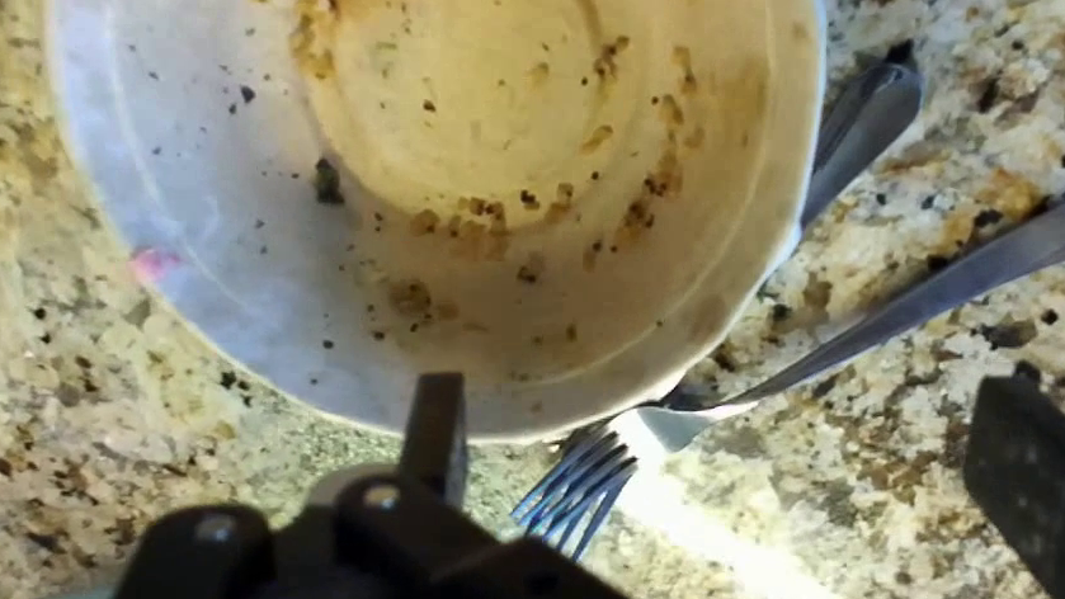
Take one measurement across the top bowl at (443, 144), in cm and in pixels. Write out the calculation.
Physical size: about 19.6 cm
Opposite edges: (75, 157), (810, 157)
Size in pixels = 810 - 75 = 735 px
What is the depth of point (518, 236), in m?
0.313
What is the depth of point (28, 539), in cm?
40.5
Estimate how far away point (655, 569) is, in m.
0.366
